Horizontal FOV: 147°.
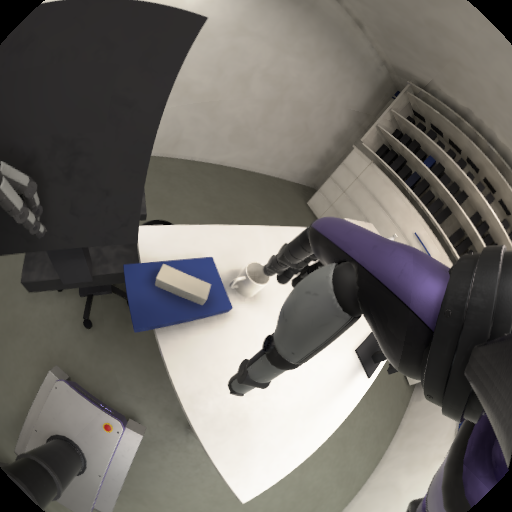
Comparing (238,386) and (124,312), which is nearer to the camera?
(238,386)

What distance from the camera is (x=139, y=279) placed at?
459mm

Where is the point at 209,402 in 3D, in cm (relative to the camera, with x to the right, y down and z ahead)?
(-11.5, 36.1, 39.2)

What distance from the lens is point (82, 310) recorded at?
865 millimetres

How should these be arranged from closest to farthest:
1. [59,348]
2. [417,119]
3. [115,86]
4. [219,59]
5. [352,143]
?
[115,86], [59,348], [219,59], [417,119], [352,143]

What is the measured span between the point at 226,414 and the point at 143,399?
78.6cm

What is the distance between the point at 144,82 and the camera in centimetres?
17.9

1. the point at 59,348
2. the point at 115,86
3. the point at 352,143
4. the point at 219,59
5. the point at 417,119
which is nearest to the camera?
the point at 115,86

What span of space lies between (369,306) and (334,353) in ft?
2.39

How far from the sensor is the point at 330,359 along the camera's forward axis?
2.145ft

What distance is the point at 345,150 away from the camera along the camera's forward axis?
11.103 ft

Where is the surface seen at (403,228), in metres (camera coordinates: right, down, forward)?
(1.881, -0.351, 2.052)

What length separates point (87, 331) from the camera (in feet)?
2.69

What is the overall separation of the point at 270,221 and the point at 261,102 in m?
1.58

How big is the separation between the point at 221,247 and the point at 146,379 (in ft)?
2.95

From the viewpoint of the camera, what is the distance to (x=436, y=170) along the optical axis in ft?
6.39

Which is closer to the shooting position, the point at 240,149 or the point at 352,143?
the point at 240,149

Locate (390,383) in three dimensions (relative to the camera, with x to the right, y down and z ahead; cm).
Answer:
(171.4, 162.5, 177.4)

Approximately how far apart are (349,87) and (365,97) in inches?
19.28

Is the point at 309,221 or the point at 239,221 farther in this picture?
the point at 309,221

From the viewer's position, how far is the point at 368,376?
0.68 metres

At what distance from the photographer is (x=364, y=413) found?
4.452 ft

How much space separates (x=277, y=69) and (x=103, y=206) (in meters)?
2.56
